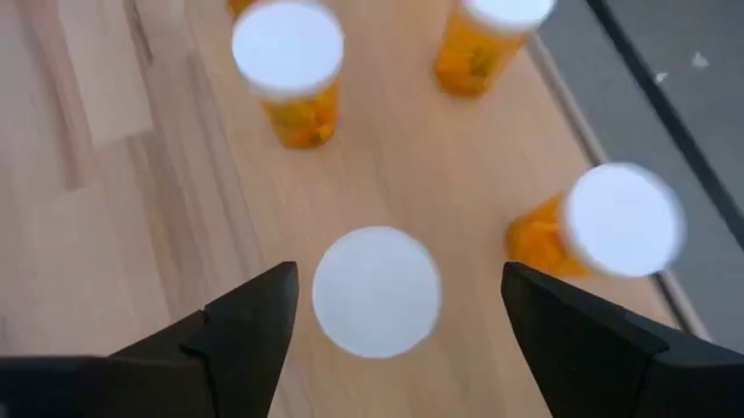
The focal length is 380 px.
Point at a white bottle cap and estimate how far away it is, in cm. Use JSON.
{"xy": [287, 35], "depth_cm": 15.7}
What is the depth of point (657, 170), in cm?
123.9
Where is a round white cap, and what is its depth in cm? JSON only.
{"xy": [509, 19], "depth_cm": 16.7}
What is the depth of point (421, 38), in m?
0.241
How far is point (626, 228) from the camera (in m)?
0.147
